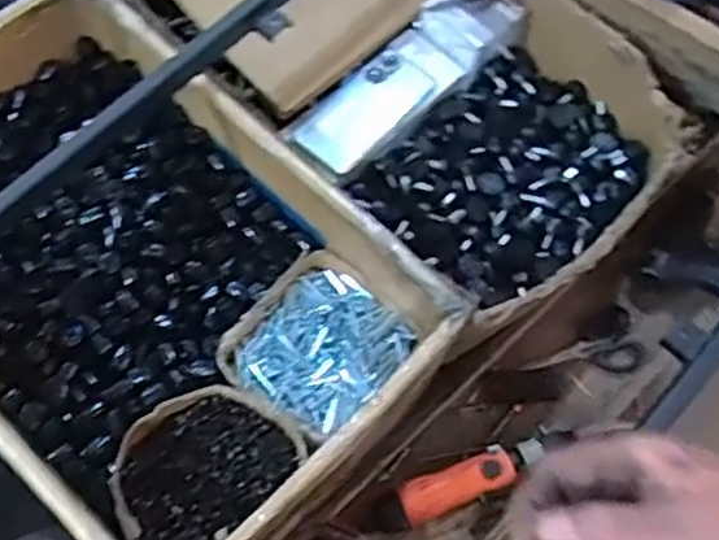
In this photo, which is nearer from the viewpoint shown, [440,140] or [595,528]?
[595,528]

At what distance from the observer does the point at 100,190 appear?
0.81m

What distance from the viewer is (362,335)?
2.571 ft

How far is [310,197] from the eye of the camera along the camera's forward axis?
0.75 metres

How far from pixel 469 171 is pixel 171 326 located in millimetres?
356

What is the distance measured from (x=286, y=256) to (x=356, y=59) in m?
0.24

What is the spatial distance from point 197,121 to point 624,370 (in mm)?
517

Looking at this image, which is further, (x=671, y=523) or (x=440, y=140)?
(x=440, y=140)

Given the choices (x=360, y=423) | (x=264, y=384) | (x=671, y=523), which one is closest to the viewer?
(x=671, y=523)

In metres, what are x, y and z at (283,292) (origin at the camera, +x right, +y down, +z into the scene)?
(-0.074, 0.022, 0.798)

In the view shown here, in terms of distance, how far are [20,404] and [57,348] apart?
0.219ft

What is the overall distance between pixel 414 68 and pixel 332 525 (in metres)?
0.49

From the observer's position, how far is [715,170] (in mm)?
1042

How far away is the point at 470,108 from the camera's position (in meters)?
0.94

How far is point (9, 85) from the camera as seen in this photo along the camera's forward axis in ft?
2.71

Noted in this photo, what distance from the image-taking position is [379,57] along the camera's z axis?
36.20 inches

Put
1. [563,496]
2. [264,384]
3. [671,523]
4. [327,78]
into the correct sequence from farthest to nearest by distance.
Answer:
[327,78] > [264,384] > [563,496] > [671,523]

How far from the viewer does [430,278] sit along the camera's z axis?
705 mm

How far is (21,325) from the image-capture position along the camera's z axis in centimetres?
76.7

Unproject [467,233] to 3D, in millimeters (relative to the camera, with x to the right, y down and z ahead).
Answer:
(111, -38, 878)

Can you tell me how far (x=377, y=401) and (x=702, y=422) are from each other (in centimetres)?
87.8

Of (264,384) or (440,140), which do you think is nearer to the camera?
(264,384)

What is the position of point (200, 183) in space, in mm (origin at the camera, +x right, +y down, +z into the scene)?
(-160, -87, 823)
